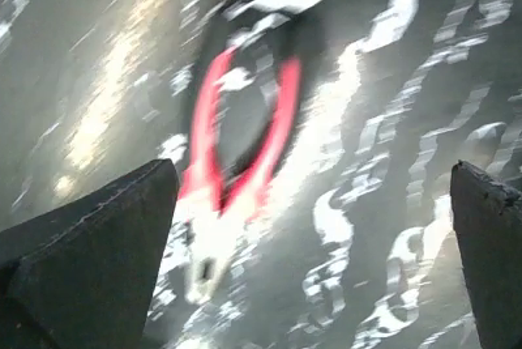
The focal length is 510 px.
Q1. How far is the pliers beyond where the jaws currently end, along the gripper axis?
A1. That'd be 49 mm.

Q2. The pliers, relative to the gripper: left side or right side?
A2. It's left for the pliers.

